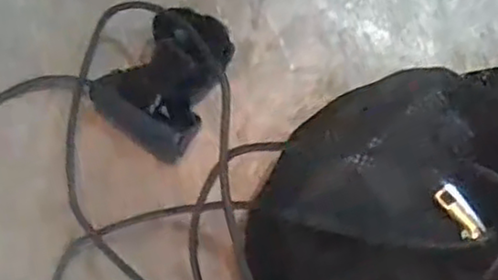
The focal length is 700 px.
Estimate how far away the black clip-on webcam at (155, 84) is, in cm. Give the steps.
Edges: (216, 18), (125, 133)
Real size: about 9.6 cm
Size in pixels = sqrt((216 - 125)^2 + (133 - 18)^2) = 147 px
Distance = focal length * real size / size in pixels = 700 * 9.6 / 147 = 45.7 cm
